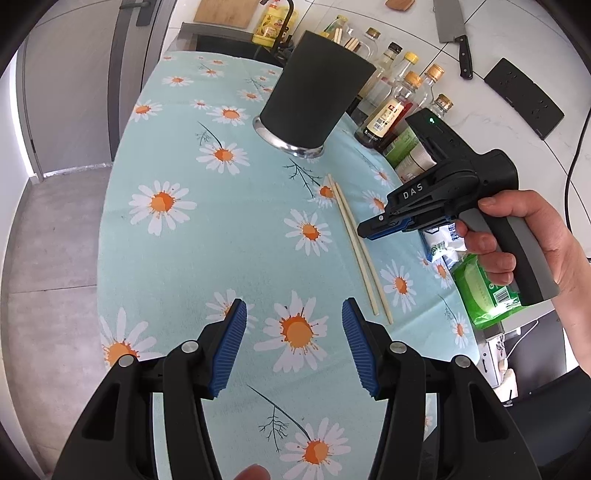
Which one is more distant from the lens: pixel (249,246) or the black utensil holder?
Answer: the black utensil holder
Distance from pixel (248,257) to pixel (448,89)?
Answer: 52.6 cm
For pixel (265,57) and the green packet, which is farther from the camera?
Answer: pixel (265,57)
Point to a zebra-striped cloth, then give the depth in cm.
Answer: no zebra-striped cloth visible
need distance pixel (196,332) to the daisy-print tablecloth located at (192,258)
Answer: 5.7 cm
